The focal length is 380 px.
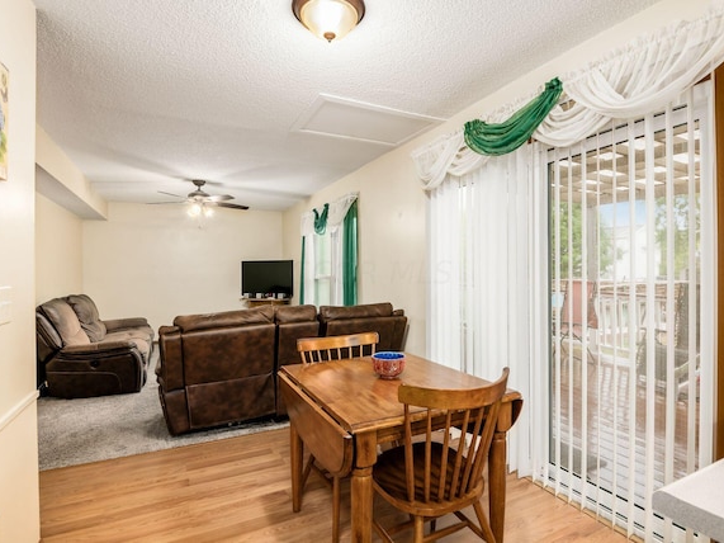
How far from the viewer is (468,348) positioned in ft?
9.35

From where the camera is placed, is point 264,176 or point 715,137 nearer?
point 715,137

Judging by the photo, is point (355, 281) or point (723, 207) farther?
point (355, 281)

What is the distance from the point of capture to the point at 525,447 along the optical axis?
238cm

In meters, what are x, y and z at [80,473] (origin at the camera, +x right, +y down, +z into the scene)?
(-1.79, 1.29, 2.47)

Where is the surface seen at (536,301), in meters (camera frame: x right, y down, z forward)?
(1.08, 0.18, 2.31)

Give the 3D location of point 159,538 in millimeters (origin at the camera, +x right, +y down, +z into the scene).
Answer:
(-979, 1292, 1862)

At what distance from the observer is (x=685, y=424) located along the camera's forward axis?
5.49ft

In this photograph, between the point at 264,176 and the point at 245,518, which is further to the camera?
the point at 264,176

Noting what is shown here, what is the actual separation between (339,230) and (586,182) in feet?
11.4

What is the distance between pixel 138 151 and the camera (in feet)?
12.9

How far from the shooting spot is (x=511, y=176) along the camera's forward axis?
243cm

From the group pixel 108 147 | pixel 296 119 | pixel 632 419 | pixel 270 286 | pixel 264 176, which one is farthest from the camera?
pixel 270 286

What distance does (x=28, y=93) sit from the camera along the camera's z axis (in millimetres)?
1679

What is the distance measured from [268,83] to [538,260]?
208 cm

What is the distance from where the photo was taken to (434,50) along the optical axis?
2.15 meters

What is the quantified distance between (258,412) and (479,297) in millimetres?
2015

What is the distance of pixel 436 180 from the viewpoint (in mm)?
3040

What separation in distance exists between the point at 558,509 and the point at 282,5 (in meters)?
2.93

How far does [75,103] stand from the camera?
2832 millimetres

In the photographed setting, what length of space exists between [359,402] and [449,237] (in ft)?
6.04

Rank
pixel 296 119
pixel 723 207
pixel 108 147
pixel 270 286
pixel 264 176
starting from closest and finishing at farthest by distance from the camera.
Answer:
1. pixel 723 207
2. pixel 296 119
3. pixel 108 147
4. pixel 264 176
5. pixel 270 286

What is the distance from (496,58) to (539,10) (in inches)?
16.7
